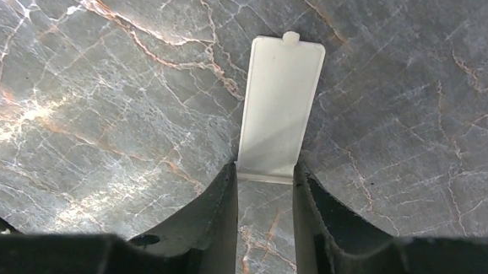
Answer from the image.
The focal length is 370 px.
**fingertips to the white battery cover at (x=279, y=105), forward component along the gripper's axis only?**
approx. 8 millimeters

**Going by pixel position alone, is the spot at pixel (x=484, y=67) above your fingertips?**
yes

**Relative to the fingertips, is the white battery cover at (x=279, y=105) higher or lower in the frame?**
higher

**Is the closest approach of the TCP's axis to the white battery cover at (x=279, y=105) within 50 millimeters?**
yes

